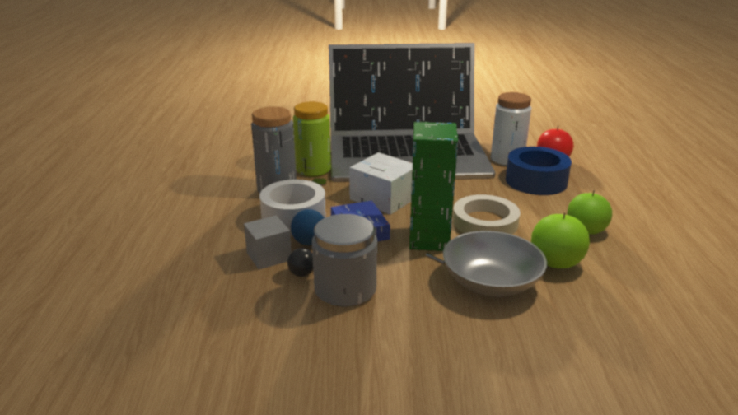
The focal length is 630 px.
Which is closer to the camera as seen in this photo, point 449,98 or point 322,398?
point 322,398

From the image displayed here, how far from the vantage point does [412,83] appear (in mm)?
1354

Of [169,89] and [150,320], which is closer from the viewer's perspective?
[150,320]

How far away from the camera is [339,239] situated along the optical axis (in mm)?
810

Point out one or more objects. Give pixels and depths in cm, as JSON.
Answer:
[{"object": "ball", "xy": [305, 226], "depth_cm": 95.3}, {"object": "bowl", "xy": [494, 263], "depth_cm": 93.5}]

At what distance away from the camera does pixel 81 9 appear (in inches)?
102.55

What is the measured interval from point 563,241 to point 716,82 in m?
1.16

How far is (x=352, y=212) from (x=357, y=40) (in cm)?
126.6

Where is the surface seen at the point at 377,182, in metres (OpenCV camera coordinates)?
(0.015, -0.042, 1.065)

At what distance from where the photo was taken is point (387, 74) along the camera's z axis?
1348 millimetres

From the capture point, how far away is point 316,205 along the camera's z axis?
3.320 feet

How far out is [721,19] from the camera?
2.47 meters

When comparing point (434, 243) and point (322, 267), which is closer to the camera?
point (322, 267)

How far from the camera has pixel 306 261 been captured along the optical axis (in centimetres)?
88.9

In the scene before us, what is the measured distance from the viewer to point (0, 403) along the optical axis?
0.69 metres

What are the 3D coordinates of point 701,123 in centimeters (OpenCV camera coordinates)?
(77.3, -19.6, 146.6)

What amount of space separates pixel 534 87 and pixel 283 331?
45.53 inches

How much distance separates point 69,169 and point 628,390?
106.0cm
